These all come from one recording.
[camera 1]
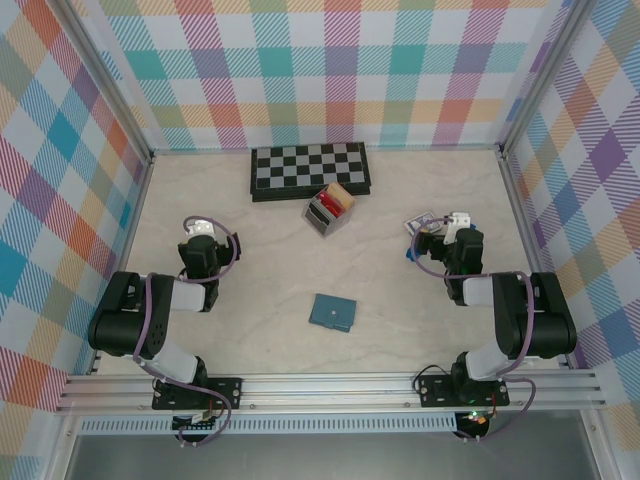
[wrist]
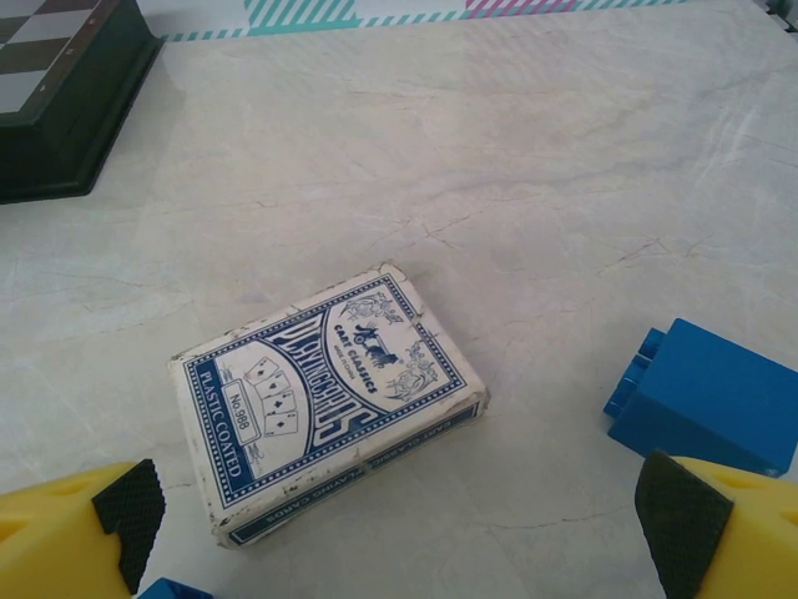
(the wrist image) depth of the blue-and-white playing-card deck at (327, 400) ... 16 centimetres.
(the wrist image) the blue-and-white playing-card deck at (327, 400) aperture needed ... 9 centimetres.
